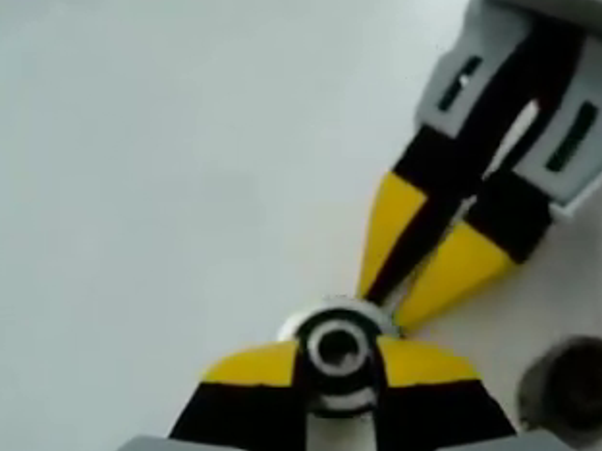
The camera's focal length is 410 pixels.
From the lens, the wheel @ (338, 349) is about 0.129 m away.
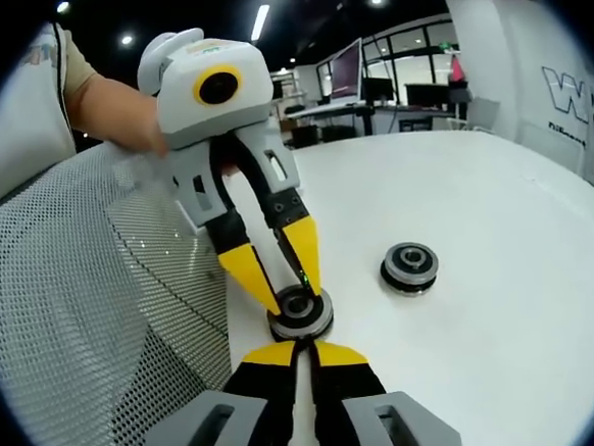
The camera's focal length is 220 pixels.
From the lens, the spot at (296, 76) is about 4.007 m away.
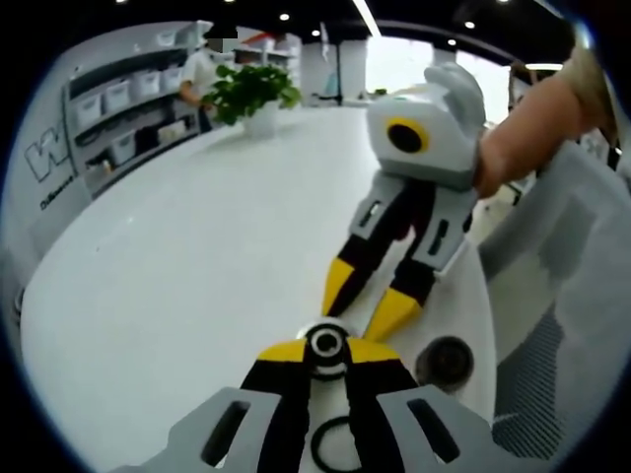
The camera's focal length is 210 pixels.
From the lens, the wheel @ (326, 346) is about 0.126 m away.
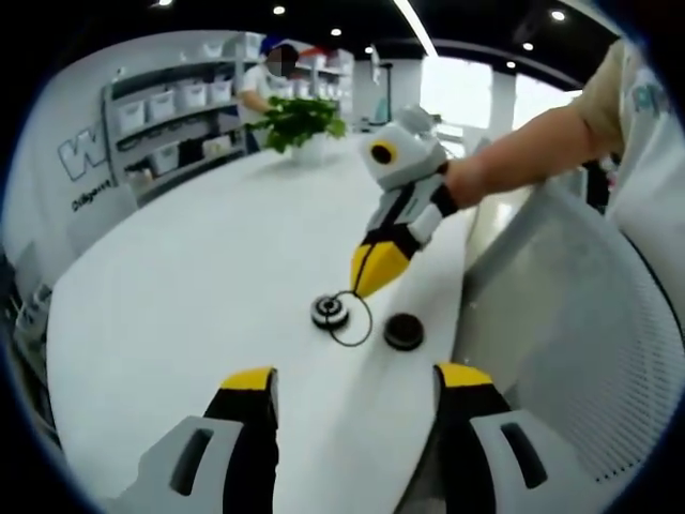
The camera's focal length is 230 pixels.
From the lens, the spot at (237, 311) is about 0.268 m away.
